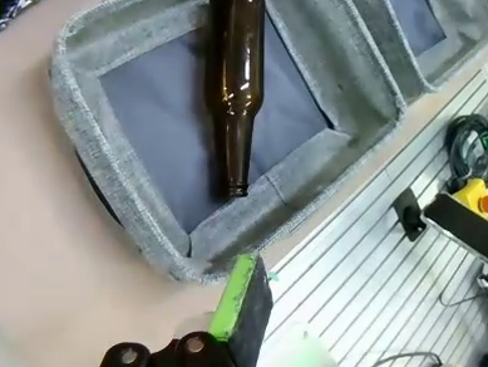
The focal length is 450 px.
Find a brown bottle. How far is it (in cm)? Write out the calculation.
Location: (235, 62)
Edges: (206, 89), (263, 91)
Size in pixels = √((263 − 206)² + (91 − 89)²) = 57 px
Physical size ≈ 5.2 cm
Distance from the camera = focal length × physical size / size in pixels = 450 × 5.2 / 57 = 41.1 cm
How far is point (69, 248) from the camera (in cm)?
32.4
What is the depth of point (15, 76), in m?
0.32
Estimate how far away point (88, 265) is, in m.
0.33
